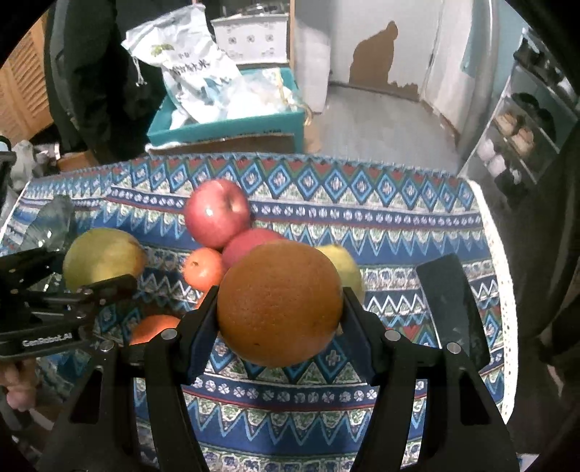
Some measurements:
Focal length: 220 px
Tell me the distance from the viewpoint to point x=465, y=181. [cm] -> about 26.2 cm
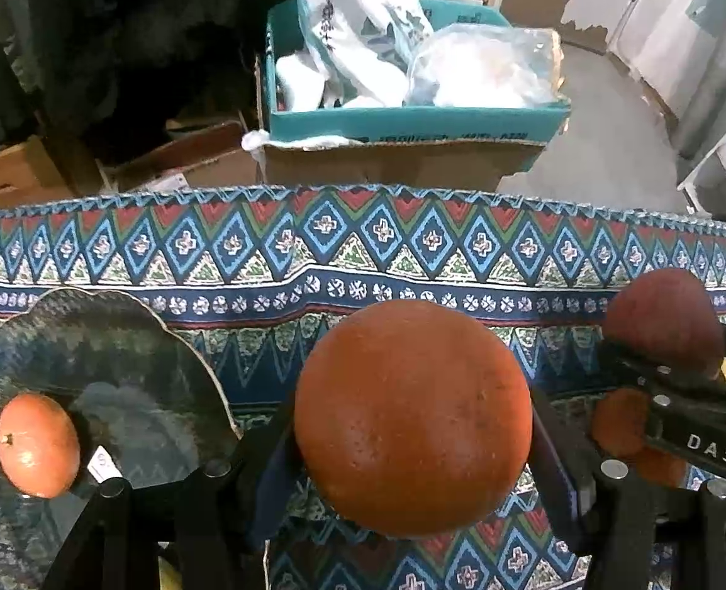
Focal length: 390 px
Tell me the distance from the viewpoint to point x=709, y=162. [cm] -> about 73.2 cm
